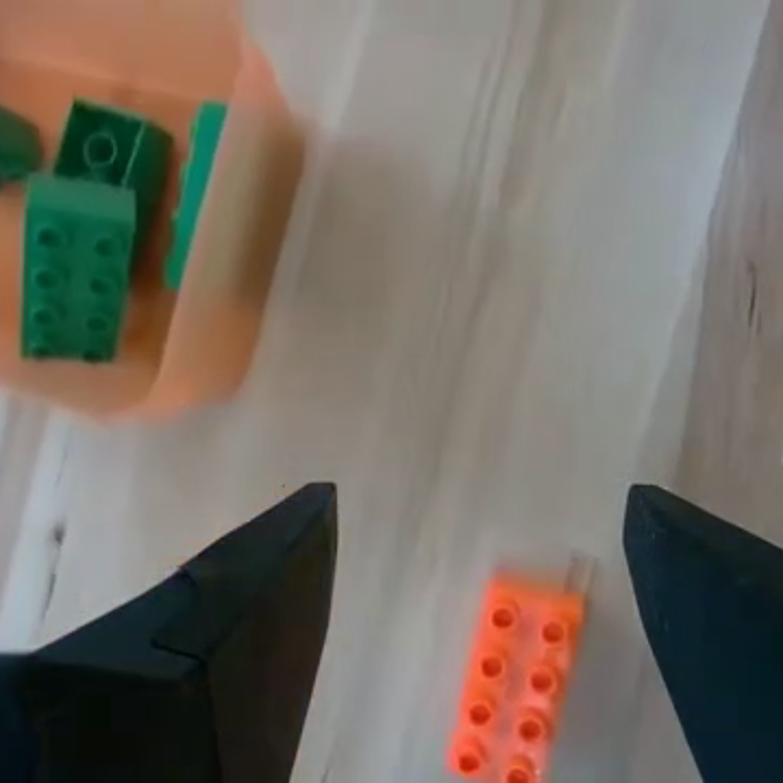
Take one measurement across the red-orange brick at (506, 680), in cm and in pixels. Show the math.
Physical span ≈ 3.2 cm
Opposite edges: (465, 670), (564, 696)
Span in pixels = √((564 − 465)² + (696 − 670)²) = 102 px
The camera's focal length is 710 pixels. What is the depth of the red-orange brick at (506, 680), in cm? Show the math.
Depth = focal length × physical span / span in pixels = 710 × 3.2 / 102 = 22.3 cm
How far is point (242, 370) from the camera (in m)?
0.255
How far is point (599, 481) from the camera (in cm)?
23.5
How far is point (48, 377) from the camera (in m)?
0.249
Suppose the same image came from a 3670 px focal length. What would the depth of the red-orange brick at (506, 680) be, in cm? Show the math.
Depth = focal length × physical span / span in pixels = 3670 × 3.2 / 102 = 115.1 cm
